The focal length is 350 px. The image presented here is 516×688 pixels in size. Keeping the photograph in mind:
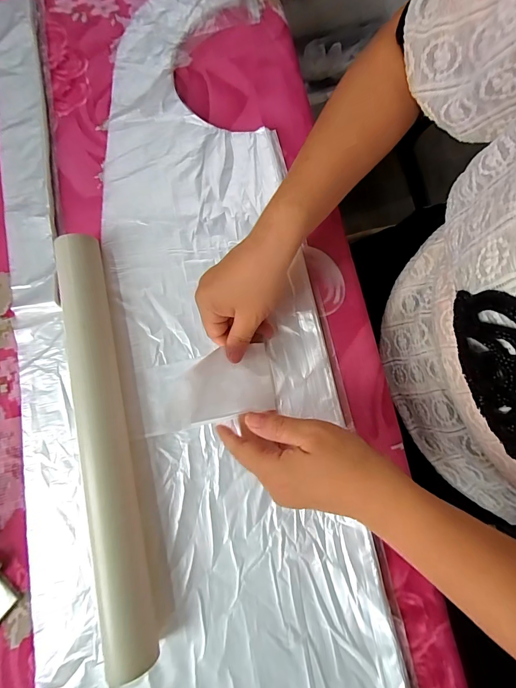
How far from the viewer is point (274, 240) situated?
0.261 meters

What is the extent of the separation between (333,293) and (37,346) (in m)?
0.297

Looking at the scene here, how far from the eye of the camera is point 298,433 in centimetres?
25.4

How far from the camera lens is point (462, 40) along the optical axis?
204 mm

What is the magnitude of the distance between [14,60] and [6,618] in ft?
1.877

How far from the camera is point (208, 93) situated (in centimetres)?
37.2

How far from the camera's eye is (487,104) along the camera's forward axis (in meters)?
0.209

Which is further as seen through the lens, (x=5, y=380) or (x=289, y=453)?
(x=5, y=380)

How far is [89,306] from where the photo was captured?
1.107ft

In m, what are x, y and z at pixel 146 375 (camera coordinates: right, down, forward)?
(-0.106, 0.027, 0.336)

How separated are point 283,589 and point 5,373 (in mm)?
326

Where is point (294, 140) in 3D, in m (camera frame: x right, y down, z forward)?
(0.040, -0.230, 0.368)

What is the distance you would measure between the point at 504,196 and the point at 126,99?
38.8 centimetres

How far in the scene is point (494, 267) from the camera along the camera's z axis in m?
0.199

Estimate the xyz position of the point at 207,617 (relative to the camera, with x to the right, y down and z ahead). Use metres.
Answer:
(-0.042, 0.224, 0.310)

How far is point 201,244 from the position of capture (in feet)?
1.153

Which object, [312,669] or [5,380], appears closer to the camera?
[312,669]

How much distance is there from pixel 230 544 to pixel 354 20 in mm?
1203

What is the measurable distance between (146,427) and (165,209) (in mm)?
220

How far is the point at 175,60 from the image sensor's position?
37.0 centimetres

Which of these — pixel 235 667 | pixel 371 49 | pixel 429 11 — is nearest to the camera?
pixel 429 11

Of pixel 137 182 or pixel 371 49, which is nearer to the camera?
pixel 371 49

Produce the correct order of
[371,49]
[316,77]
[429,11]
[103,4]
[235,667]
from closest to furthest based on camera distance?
[429,11] → [371,49] → [235,667] → [103,4] → [316,77]
